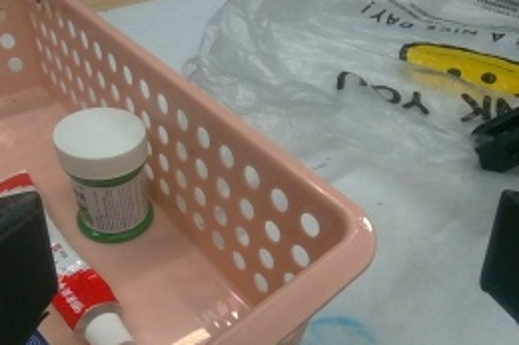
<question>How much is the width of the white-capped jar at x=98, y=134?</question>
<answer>3.2 centimetres</answer>
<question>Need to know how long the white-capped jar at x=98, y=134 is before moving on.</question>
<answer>6.5 centimetres</answer>
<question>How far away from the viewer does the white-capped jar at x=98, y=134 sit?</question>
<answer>19.0 centimetres</answer>
